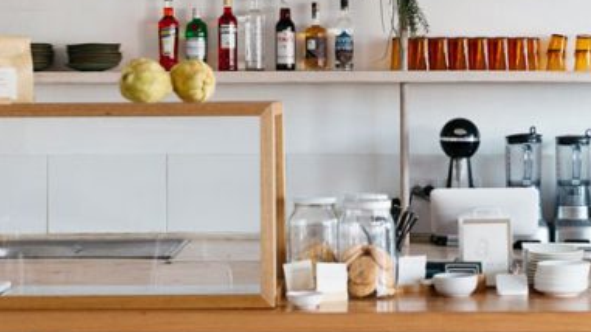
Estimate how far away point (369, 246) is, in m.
2.56
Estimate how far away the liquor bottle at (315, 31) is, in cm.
432.4
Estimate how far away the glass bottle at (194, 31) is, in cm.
432.0
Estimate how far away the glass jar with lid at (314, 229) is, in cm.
256.4
